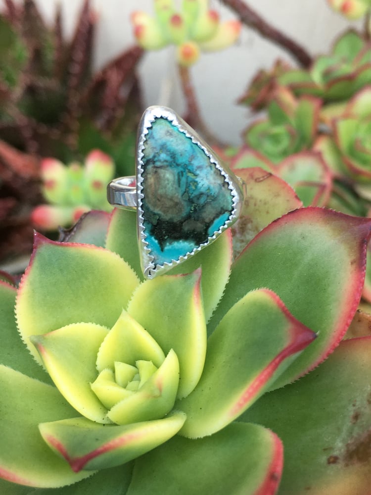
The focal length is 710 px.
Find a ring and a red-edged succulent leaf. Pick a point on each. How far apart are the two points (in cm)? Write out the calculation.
Ring: pixel (175, 192), depth ≈ 11.2 cm
Red-edged succulent leaf: pixel (242, 361), depth ≈ 10.1 cm
Gap across the image ≈ 2.7 cm
Depth gap = 11.2 - 10.1 = 1.1 cm
Distance = sqrt(gap across the image^2 + depth gap^2) = sqrt(2.7^2 + 1.1^2) = 2.9 cm
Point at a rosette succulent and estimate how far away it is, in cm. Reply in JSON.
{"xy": [72, 190], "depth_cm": 19.7}
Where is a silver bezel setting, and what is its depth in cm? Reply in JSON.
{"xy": [140, 196], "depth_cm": 11.2}
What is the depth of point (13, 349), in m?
0.116
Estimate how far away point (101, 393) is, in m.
0.108
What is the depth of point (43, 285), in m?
0.112
